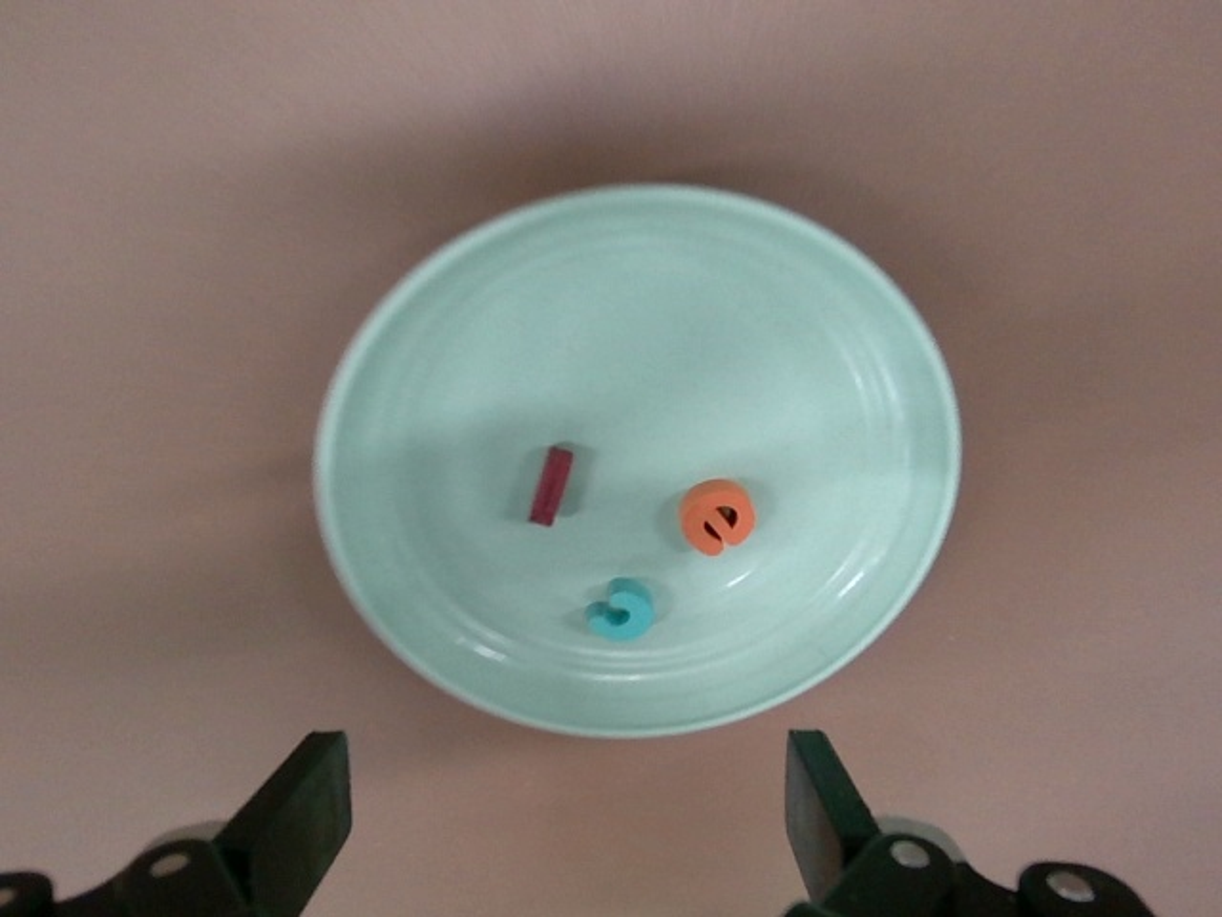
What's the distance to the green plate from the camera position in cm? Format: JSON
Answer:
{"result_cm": 21.1}
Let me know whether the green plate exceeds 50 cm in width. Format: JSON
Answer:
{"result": false}
